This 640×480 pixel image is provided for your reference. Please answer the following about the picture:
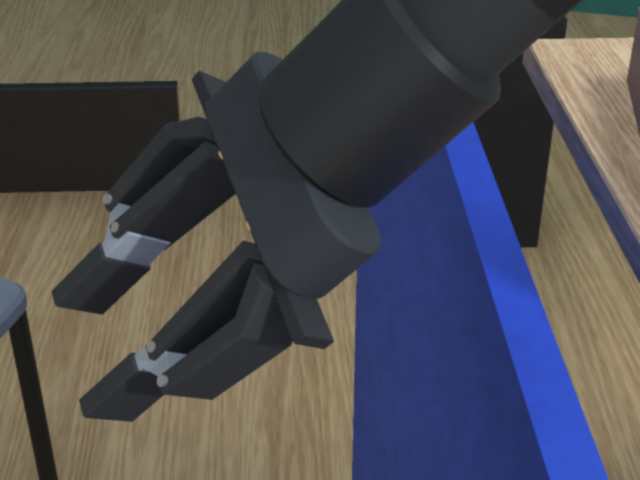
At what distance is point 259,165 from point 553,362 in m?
0.140

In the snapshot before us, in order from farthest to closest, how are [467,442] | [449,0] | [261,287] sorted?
1. [467,442]
2. [261,287]
3. [449,0]

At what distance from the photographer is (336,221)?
346mm

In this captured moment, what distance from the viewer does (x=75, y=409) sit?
6.157 feet

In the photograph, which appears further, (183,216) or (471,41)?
(183,216)

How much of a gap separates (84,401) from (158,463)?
1.397m

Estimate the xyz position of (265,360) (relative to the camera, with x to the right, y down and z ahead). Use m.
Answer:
(-0.020, 0.045, 0.384)

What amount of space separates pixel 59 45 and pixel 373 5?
3211 millimetres

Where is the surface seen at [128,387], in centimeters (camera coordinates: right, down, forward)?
(-7.5, 5.8, 40.4)

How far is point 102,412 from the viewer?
0.414m

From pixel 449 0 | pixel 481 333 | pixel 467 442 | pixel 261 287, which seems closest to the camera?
pixel 449 0

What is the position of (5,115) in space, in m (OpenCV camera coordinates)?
(-0.742, -0.294, 2.432)

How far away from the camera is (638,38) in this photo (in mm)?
967

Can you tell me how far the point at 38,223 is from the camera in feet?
7.956

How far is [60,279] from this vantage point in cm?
222.9

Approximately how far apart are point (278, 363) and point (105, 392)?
159.2 centimetres

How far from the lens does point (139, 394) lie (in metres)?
0.412

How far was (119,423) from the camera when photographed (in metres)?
1.845

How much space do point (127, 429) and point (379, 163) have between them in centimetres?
157.5

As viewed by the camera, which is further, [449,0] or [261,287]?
[261,287]

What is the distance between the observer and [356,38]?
32.8 cm

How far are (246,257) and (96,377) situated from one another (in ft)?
5.432
